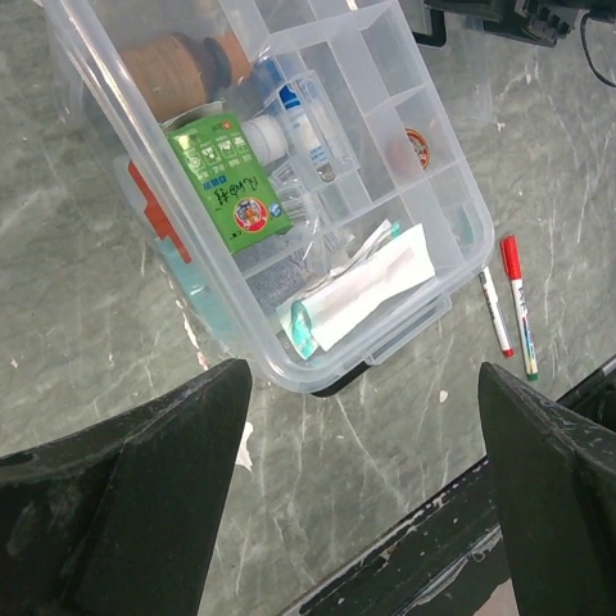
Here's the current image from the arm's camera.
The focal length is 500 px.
Estimate the camera's range to the white sachet at pixel (x=365, y=282). Use centimeters. Leave out the unit. 25.5
Tell me the distance from the viewpoint to the brown roll at pixel (x=172, y=71). Use centimeters. Leave out the unit. 28.6
I want to know the distance between the gripper fingertips and the white tube at pixel (x=309, y=118). Use centimeters. Leave out the unit. 14.9
Quick sanity check: is the green packet at pixel (x=230, y=193) closer than 30cm to the end effector tips? Yes.
